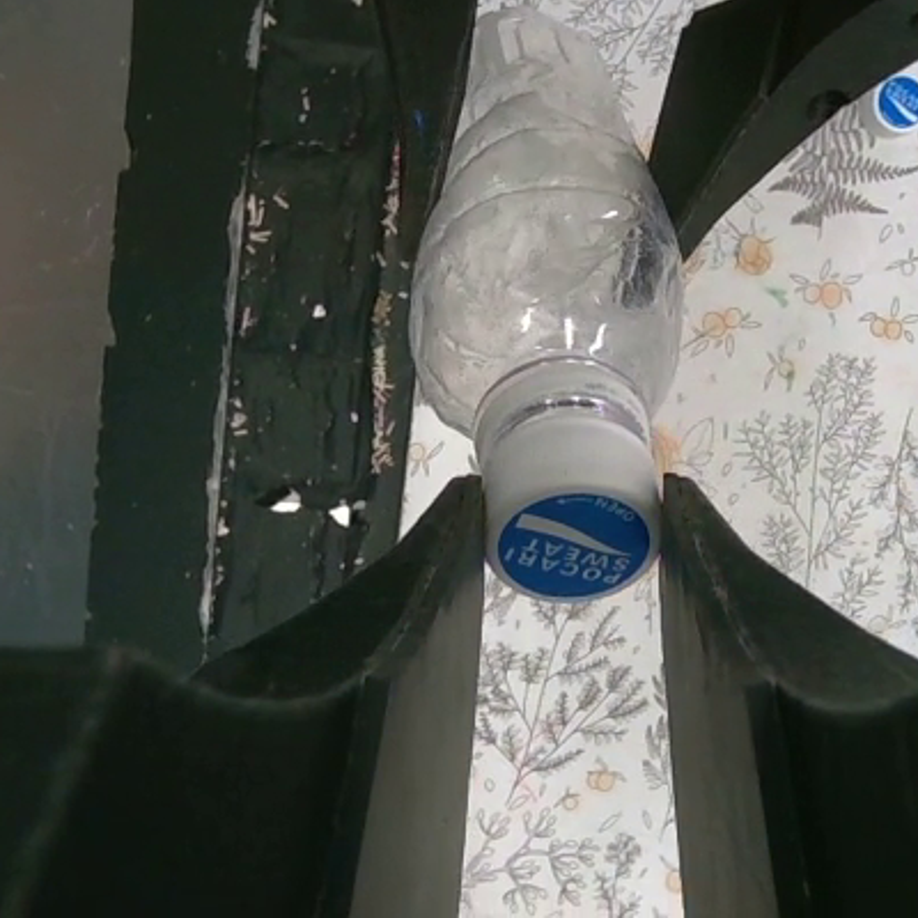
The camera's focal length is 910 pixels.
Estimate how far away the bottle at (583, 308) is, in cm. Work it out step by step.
Real size ≈ 5.5 cm
Opposite edges: (415, 291), (679, 319)
Size in pixels = √((679 − 415)² + (319 − 291)²) = 265 px
Distance = focal length × real size ÷ size in pixels = 910 × 5.5 ÷ 265 = 18.9 cm
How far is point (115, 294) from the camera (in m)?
0.413
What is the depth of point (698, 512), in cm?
12.2
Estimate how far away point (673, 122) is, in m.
0.227
